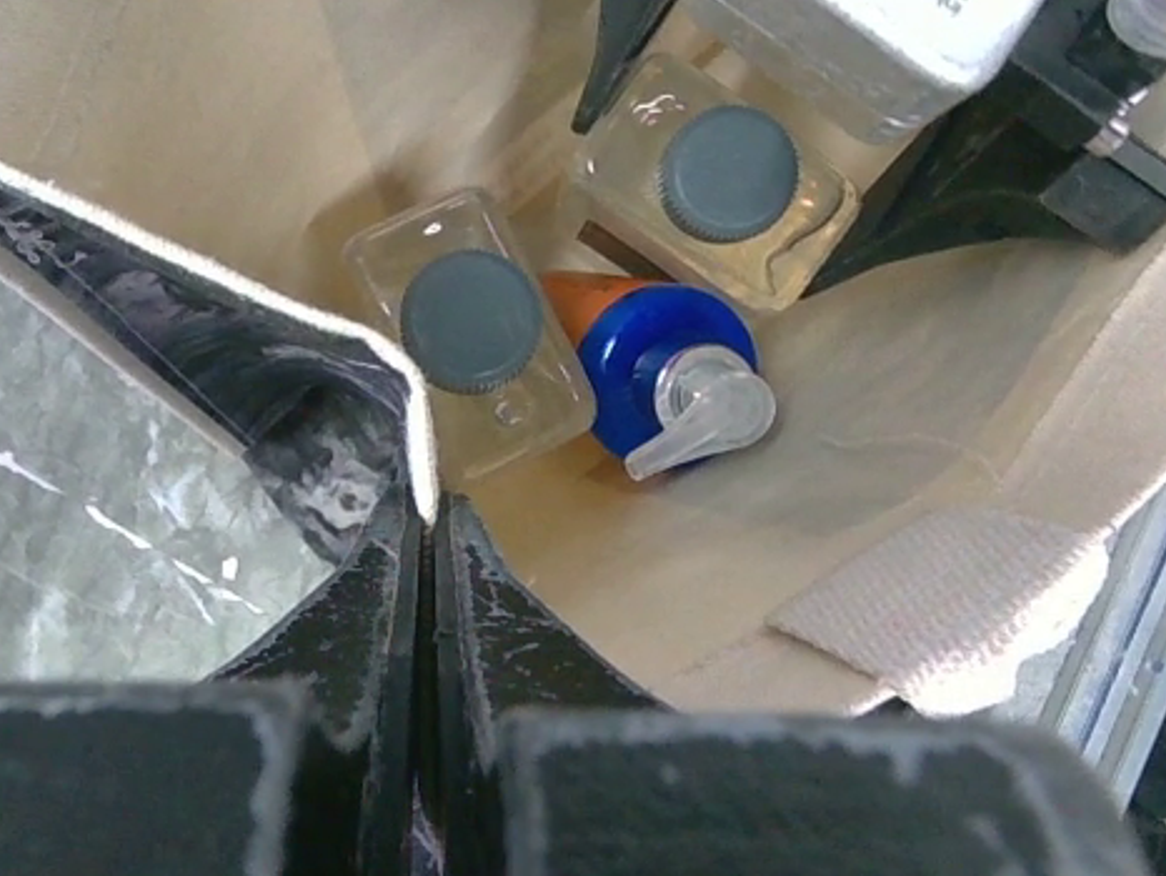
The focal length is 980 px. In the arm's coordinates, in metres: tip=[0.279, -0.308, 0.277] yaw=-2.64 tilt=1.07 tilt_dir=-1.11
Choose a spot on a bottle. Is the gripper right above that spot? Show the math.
Bottle: at (669, 356)
Going straight down, the gripper lands at: (402, 557)
Gap right in the image ~ 0.070 m
Gap up in the image ~ 0.052 m
Image right, in the arm's axes = (cos(yaw), sin(yaw)) = (cos(-2.64), sin(-2.64)) = (-0.877, -0.481)
Image up, in the arm's axes = (-sin(yaw), cos(yaw)) = (0.481, -0.877)
Move = gap right * image right + gap up * image up = 0.070 * (-0.877, -0.481) + 0.052 * (0.481, -0.877) = (-0.036, -0.079) m
Goal = tip + move = (0.279, -0.308) + (-0.036, -0.079) = (0.243, -0.387) m
Length of the move = sqrt((-0.036)**2 + (-0.079)**2) = 0.087 m
Lined up (within 0.02 m)? 0.087 >= 0.02, so no
